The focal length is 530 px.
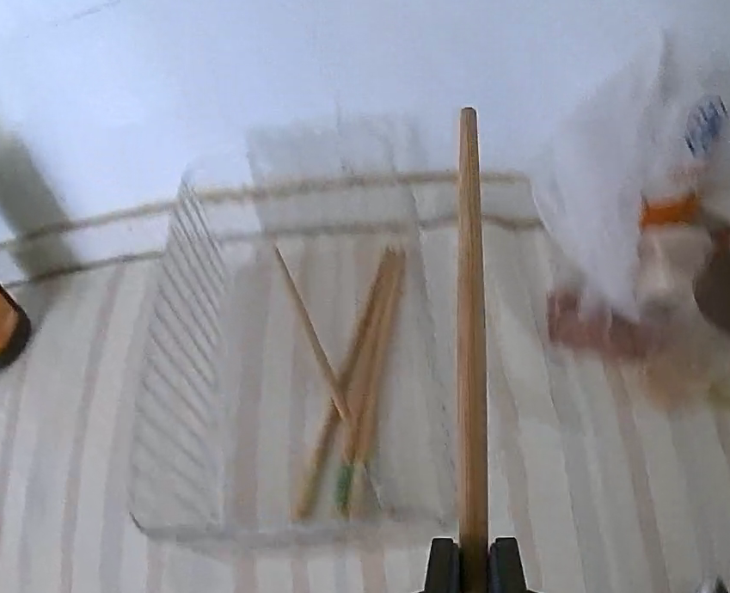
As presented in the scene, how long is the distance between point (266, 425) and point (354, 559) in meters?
0.11

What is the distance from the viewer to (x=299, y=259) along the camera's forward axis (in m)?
0.43

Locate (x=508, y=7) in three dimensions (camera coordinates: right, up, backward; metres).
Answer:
(0.078, 0.188, -0.292)

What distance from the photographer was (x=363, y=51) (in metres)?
0.33

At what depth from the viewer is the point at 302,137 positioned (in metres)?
0.38

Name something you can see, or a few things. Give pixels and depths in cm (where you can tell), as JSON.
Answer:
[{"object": "striped cloth", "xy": [595, 451], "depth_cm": 31.7}, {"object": "clear tray", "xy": [182, 382]}]

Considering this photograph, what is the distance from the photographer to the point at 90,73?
315 millimetres

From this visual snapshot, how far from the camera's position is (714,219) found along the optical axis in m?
0.31

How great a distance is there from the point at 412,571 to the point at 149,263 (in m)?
0.34

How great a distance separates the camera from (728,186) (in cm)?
38.5

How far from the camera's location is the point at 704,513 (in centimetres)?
28.2

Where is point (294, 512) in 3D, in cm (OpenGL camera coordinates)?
(-4.7, -13.1, -30.8)

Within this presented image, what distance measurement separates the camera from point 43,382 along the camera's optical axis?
0.38 meters

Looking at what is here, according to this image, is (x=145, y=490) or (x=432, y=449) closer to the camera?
(x=145, y=490)

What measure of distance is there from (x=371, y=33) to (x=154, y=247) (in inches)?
9.99

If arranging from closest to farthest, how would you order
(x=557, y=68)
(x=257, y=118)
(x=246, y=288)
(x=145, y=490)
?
(x=145, y=490)
(x=557, y=68)
(x=257, y=118)
(x=246, y=288)

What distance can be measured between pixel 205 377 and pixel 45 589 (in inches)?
7.78

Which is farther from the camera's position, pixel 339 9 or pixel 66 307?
pixel 66 307
